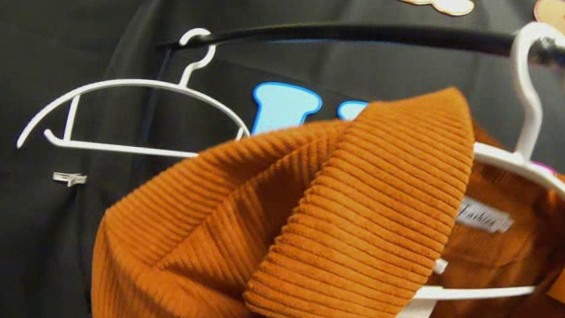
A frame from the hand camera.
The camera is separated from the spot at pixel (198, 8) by 29.8 inches.
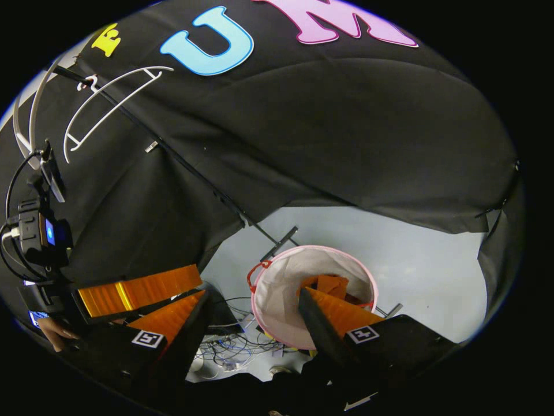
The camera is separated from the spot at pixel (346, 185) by 30.3 inches.
